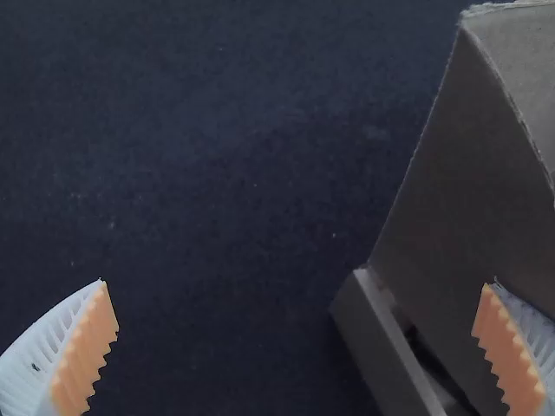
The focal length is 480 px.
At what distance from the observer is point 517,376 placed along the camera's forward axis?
9.4 centimetres

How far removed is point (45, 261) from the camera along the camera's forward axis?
267 millimetres

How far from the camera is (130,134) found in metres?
0.306

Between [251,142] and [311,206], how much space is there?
5.9cm

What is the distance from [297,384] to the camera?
25.2 centimetres

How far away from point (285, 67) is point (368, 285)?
206 mm

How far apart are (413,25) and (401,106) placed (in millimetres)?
94

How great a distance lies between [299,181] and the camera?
0.301m

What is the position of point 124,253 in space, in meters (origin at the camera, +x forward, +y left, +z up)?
(0.274, 0.106, -0.022)

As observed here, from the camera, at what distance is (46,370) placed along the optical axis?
8.7cm

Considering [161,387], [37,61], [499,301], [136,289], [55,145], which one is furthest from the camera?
[37,61]

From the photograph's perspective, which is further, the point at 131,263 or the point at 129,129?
the point at 129,129

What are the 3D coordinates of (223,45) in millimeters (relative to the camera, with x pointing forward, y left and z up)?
(343, 58, 132)

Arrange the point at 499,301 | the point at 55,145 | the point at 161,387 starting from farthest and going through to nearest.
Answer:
the point at 55,145 > the point at 161,387 > the point at 499,301

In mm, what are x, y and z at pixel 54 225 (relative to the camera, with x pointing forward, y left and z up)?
(277, 161, -6)

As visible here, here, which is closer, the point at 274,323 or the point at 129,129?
the point at 274,323

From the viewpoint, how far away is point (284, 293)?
27.2 centimetres

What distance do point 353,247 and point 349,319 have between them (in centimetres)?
6.4

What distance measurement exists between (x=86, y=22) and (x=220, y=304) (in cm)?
27.8

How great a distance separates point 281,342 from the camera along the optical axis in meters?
0.261

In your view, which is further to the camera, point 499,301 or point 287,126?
point 287,126

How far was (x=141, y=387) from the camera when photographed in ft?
0.798

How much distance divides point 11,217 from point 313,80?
0.240 metres
